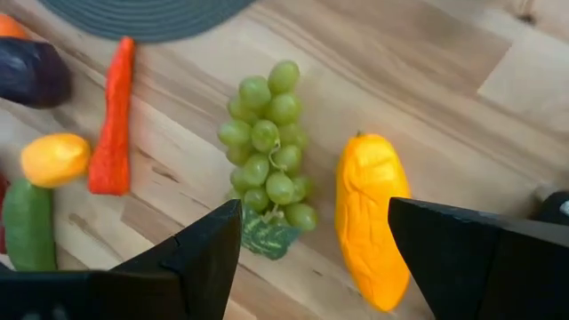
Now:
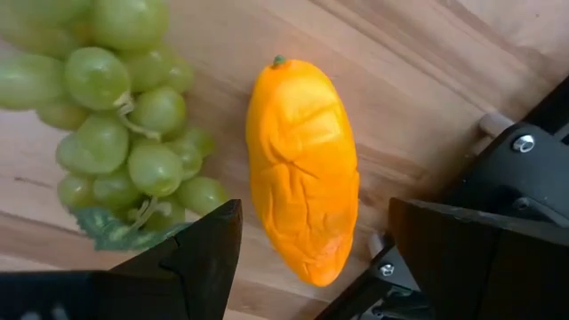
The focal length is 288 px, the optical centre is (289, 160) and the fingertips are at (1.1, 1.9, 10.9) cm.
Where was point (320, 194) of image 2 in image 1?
[380, 216]
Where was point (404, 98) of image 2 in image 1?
[458, 167]
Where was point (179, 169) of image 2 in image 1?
[292, 190]
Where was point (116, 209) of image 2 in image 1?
[256, 210]
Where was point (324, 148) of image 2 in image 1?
[383, 184]
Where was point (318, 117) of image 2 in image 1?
[380, 165]
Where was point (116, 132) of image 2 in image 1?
[264, 163]
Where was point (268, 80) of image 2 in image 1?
[353, 143]
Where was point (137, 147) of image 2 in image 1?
[273, 174]
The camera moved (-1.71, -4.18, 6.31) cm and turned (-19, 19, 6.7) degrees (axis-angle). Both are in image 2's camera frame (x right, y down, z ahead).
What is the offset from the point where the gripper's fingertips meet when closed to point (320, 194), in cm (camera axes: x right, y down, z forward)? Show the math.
In image 1: (380, 216)
Lens distortion: small
With the camera's turn undone = (380, 216) rotated by (19, -19, -6.7) degrees = (281, 114)
Disparity in y = 114 - 194 = -80 px
Pixels from centre = 114 - 160 = -46 px
Depth = (focal length × move down - pixels from centre × move ahead) / disparity = (288 × (-4.18) - (-46) × 6.31) / (-80) = (-1203.84 - (-290.26)) / (-80) = -913.58 / (-80) = 11.4 cm
Right of the camera = (x - centre x) × depth / focal length = (320 - 289) × 11.4 / 288 = 1.2 cm
Down from the camera = (y - centre y) × depth / focal length = (194 - 160) × 11.4 / 288 = 1.3 cm
Offset = (right, down, depth) - fingertips = (1.2, 1.3, 11.4) - (1.1, 1.9, 10.9) = (0.1, -0.6, 0.5) cm
Between the fingers? maybe
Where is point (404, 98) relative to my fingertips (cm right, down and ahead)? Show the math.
In image 1: (458, 167)
Lens distortion: small
With the camera's turn undone = (458, 167) rotated by (19, -19, -6.7) degrees = (346, 60)
Disparity in x = 346 - 404 = -58 px
Pixels from centre = 346 - 289 = 57 px
Depth = (focal length × move right - pixels from centre × move ahead) / disparity = (288 × (-1.71) - 57 × 6.31) / (-58) = (-492.48 - 359.67) / (-58) = -852.15 / (-58) = 14.7 cm
Right of the camera = (x - centre x) × depth / focal length = (404 - 289) × 14.7 / 288 = 5.9 cm
Down from the camera = (y - centre y) × depth / focal length = (98 - 160) × 14.7 / 288 = -3.2 cm
Offset = (right, down, depth) - fingertips = (5.9, -3.2, 14.7) - (1.1, 1.9, 10.9) = (4.8, -5.1, 3.8) cm
Between the fingers? no
